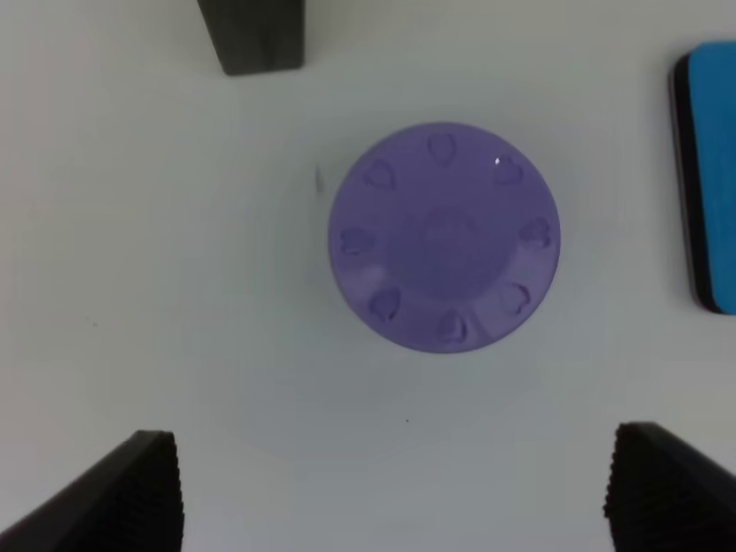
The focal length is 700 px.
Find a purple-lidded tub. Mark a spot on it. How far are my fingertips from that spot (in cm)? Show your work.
Where the fingertips would meet: at (393, 449), depth ≈ 12.4 cm
Purple-lidded tub: at (443, 236), depth ≈ 22.2 cm
Ahead = object depth - fingertip depth = 22.2 - 12.4 = 9.8 cm
Right of the fingertips ≈ 1.9 cm
Down from the fingertips ≈ -4.4 cm
Total distance = √(ahead² + right² + down²) = √(9.8² + 1.9² + (-4.4)²) = 10.9 cm
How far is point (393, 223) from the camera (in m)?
0.22
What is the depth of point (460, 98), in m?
0.28
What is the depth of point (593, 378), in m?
0.28
